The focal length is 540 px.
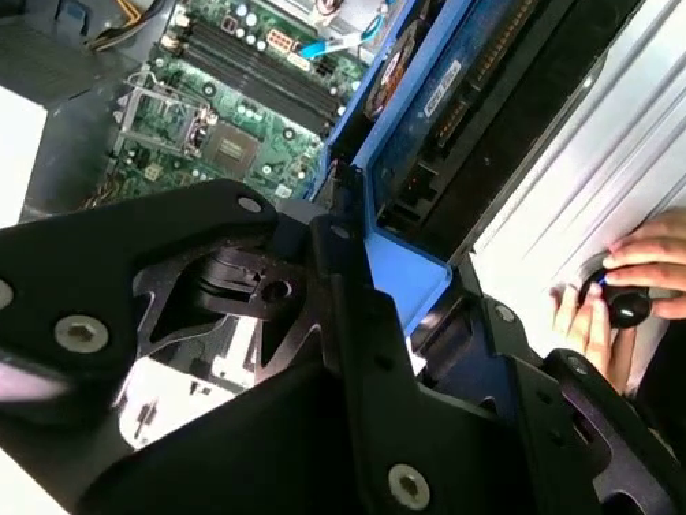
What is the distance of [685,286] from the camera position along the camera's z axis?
47.6 centimetres

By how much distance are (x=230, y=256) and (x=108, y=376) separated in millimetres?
40

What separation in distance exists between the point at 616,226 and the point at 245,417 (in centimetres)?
52.2

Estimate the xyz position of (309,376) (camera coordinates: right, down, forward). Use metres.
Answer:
(-0.005, 0.018, 0.082)

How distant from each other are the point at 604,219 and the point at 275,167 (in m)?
0.315

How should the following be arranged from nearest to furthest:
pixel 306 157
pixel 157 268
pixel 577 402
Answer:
pixel 157 268, pixel 577 402, pixel 306 157

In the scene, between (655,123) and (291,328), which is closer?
(291,328)

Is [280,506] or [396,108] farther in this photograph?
[396,108]

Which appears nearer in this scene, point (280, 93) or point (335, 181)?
point (335, 181)

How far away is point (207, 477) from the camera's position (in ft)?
0.204

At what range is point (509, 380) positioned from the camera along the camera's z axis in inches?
3.78

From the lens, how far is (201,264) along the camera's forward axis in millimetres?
102

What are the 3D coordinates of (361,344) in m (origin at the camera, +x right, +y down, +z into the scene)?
(0.003, 0.014, 0.083)

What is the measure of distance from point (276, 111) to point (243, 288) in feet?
1.224

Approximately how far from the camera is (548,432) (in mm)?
85

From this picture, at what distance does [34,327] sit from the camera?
0.065 metres

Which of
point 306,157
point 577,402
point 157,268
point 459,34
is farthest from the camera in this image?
point 306,157

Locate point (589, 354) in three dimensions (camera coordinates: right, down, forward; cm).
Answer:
(24.2, 9.5, 51.9)

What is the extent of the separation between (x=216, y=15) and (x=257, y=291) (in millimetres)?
383

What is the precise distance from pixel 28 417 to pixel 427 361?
87 mm

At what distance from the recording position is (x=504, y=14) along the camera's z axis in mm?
116

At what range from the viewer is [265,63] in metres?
0.436

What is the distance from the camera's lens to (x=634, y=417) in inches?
4.23
